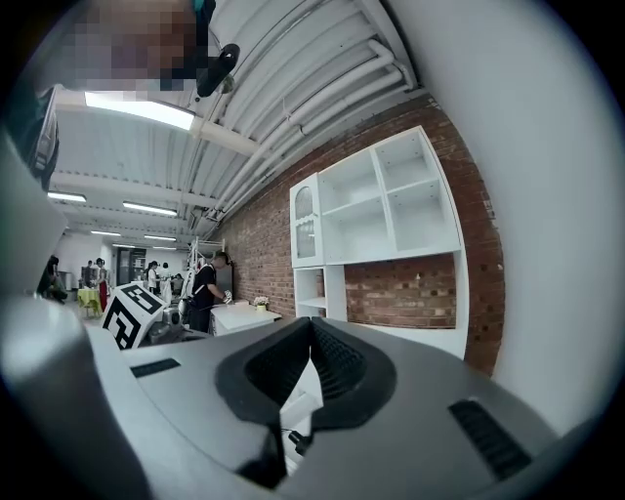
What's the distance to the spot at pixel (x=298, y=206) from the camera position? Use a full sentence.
Along the camera's viewing axis, the spot at pixel (x=298, y=206) is 1.05 m out.

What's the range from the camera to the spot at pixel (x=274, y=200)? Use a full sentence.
The camera's distance to the spot at pixel (x=274, y=200) comes out to 1.80 m.

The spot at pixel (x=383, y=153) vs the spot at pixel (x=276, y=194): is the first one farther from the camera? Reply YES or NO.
NO.

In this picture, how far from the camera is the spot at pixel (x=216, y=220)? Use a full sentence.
The distance between the lens and the spot at pixel (x=216, y=220) is 2.91 m.

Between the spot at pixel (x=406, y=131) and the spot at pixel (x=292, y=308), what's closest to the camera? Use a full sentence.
Of the spot at pixel (x=406, y=131) and the spot at pixel (x=292, y=308), nearest the camera position is the spot at pixel (x=406, y=131).

